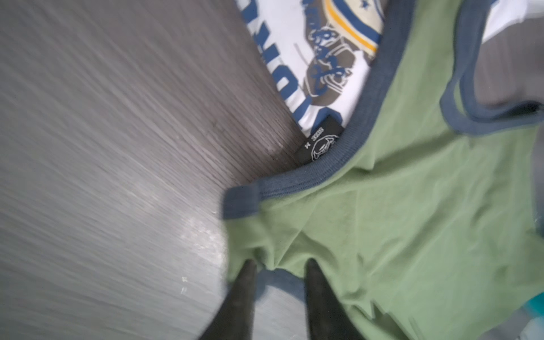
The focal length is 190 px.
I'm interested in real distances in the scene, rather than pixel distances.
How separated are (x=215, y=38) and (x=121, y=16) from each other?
5.4 centimetres

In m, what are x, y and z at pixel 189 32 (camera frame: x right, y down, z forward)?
(-0.058, -0.083, 0.128)

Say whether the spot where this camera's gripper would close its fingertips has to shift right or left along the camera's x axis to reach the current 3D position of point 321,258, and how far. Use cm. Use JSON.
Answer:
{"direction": "right", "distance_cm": 4.7}

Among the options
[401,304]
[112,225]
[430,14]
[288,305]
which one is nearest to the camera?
[112,225]

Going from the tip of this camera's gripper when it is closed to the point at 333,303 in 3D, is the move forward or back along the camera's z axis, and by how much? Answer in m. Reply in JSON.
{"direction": "back", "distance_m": 0.028}

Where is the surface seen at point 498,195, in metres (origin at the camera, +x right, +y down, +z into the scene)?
(0.336, 0.042, 0.285)

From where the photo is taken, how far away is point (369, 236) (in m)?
0.212

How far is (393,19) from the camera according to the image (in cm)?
13.8

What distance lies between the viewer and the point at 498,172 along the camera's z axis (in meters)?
0.273

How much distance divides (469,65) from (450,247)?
0.238m

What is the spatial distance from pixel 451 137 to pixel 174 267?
31.1cm

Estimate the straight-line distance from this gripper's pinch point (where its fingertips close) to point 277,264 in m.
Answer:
0.085

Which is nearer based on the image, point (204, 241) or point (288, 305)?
point (204, 241)

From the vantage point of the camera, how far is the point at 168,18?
4.82 inches

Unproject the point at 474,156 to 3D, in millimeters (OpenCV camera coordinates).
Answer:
(254, -10, 242)

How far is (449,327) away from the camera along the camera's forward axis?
349 millimetres

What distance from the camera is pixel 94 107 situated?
4.74 inches

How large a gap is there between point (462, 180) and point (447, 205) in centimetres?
3.6

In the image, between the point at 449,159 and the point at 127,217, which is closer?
the point at 127,217

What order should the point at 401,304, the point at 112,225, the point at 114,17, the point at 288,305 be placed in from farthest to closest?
1. the point at 401,304
2. the point at 288,305
3. the point at 112,225
4. the point at 114,17

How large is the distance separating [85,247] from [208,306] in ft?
0.363

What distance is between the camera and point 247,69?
0.473 feet

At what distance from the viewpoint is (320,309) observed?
0.064 metres

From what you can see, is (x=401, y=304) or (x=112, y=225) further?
(x=401, y=304)

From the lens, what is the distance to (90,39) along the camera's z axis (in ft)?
0.371

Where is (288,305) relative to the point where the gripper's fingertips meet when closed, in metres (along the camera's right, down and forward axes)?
(0.016, 0.097, 0.119)

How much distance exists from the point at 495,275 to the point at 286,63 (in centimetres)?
53.5
